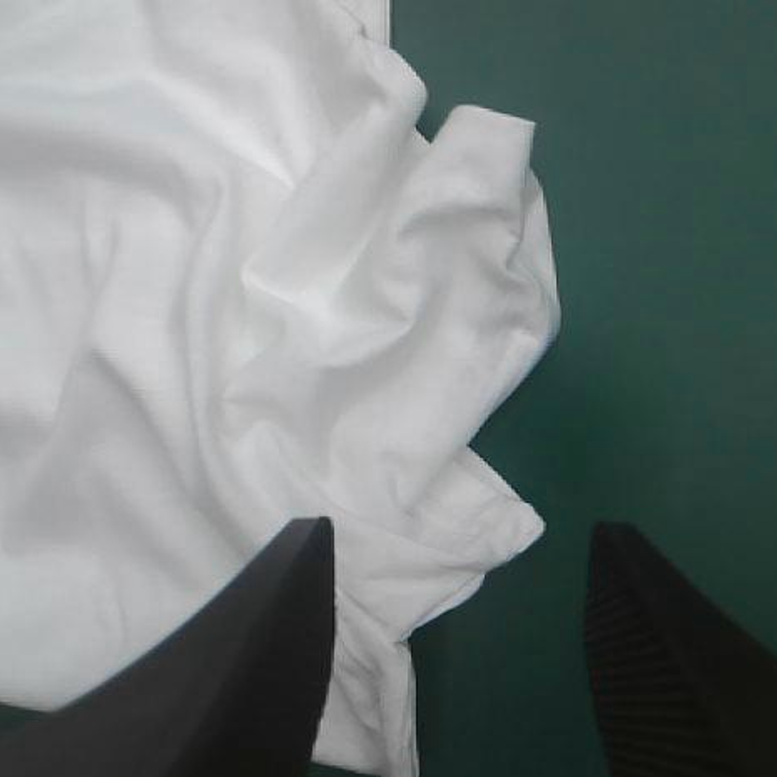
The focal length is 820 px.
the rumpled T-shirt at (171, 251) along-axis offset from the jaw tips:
189mm
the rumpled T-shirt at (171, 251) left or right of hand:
Left
